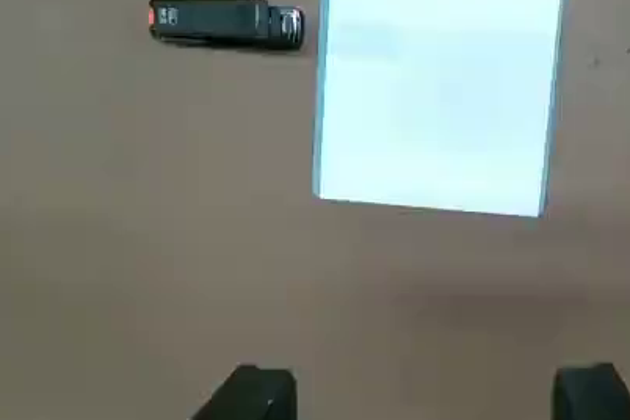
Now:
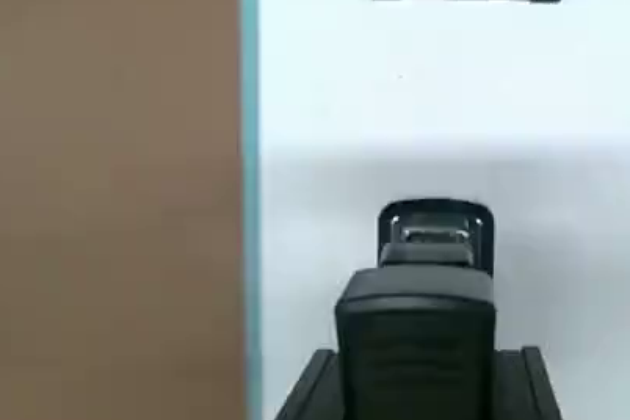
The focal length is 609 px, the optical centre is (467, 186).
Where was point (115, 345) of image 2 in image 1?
[243, 88]
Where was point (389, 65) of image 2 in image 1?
out of view
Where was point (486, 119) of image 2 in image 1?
out of view
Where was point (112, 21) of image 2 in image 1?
out of view
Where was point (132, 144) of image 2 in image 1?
out of view
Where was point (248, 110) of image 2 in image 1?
out of view
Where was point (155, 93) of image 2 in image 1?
out of view
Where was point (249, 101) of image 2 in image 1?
out of view
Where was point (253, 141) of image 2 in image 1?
out of view
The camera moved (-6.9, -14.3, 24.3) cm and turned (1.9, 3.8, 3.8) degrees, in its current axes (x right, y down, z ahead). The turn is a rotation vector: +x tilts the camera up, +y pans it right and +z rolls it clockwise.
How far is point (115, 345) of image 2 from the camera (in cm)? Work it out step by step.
Match in image 1: (243, 88)
Lens distortion: small
With the camera's turn undone = (243, 88) rotated by (-1.9, -3.8, -3.8) degrees = (192, 123)
Disparity in y = 123 - 345 = -222 px
Pixels from centre = 123 - 186 = -63 px
Depth = (focal length * move down - pixels from centre * move ahead) / disparity = (609 * (-14.3) - (-63) * 24.3) / (-222) = (-8708.7 - (-1530.9)) / (-222) = -7177.8 / (-222) = 32.3 cm
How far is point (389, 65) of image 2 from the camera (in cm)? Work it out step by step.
Match in image 1: out of view, so can't triangulate
Depth by eye ~ 29.9 cm
